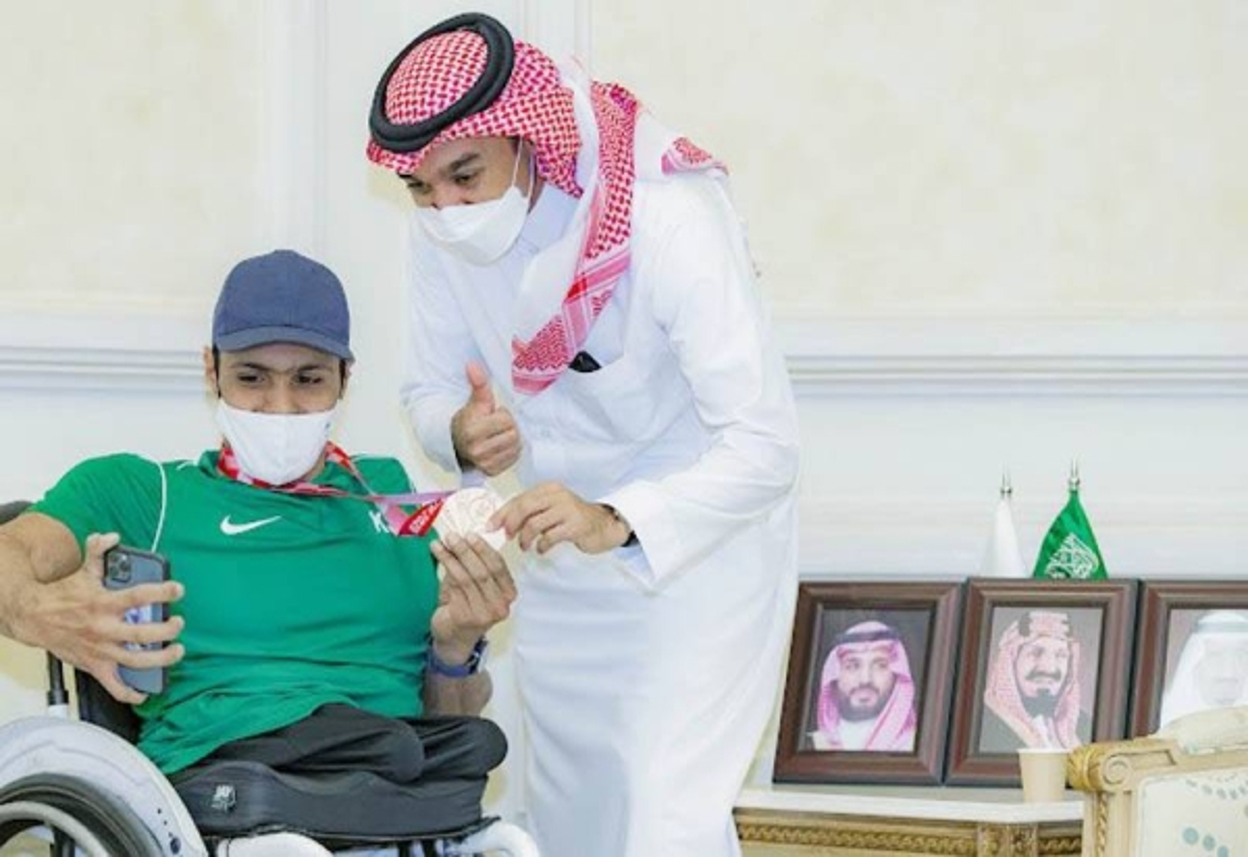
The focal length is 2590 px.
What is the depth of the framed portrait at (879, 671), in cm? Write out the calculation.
Endpoints: (868, 581), (868, 783)
True span ~ 30.4 cm
Span in pixels = 783 - 581 = 202 px
Depth = focal length * true span / span in pixels = 2590 * 30.4 / 202 = 389.8 cm
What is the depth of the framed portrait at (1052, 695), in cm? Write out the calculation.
Endpoints: (1014, 579), (1014, 787)
True span ~ 30.8 cm
Span in pixels = 787 - 579 = 208 px
Depth = focal length * true span / span in pixels = 2590 * 30.8 / 208 = 383.5 cm
